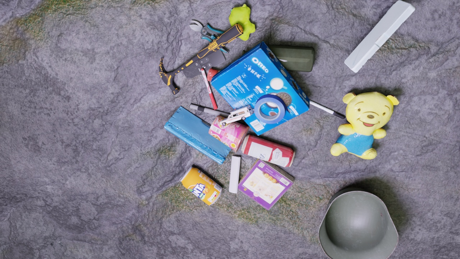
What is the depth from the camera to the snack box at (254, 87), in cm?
98.0
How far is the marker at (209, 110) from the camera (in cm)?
110.4
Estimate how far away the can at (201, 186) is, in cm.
117.9
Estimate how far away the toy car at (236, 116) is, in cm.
100.2
